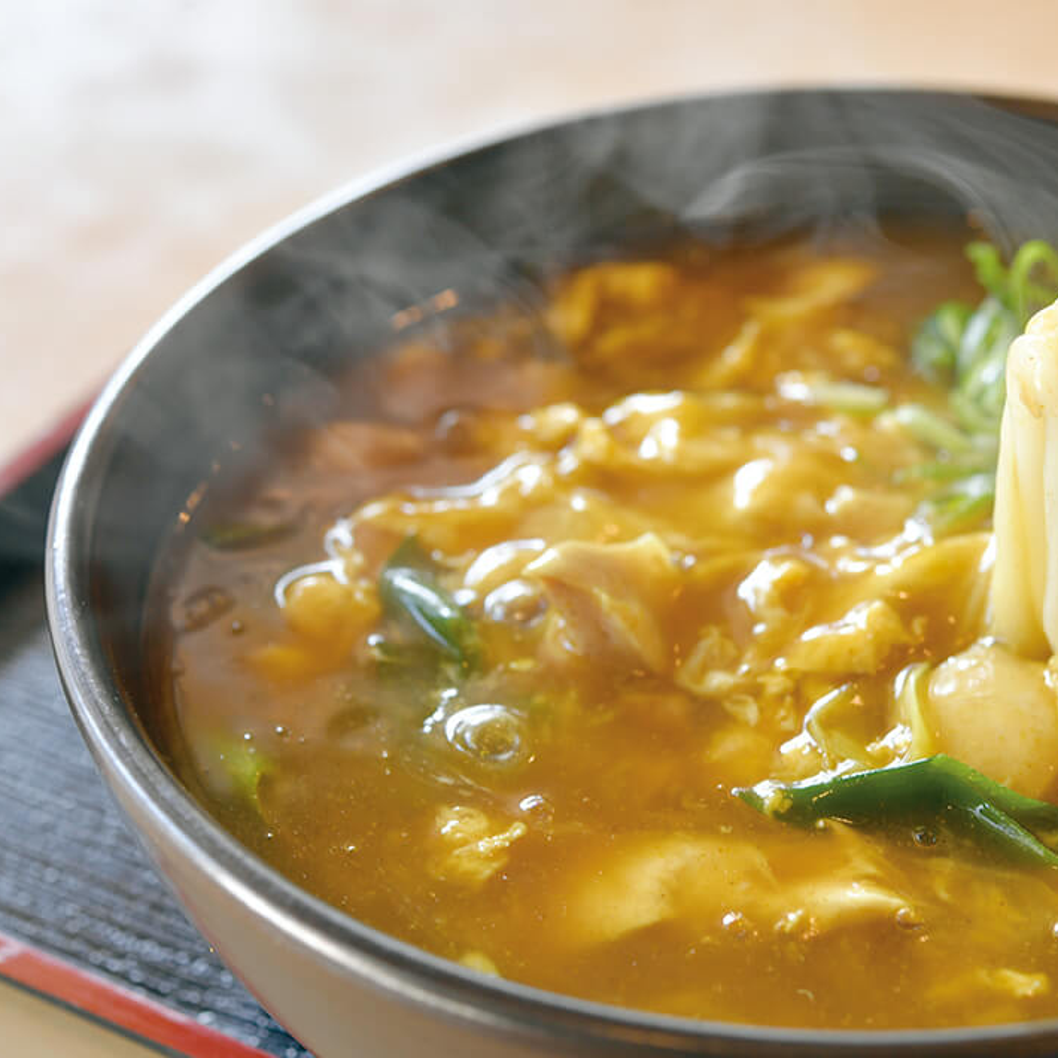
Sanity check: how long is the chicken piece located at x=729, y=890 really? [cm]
roughly 3.7 cm
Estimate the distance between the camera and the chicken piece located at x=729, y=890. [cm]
roughly 24.8 cm
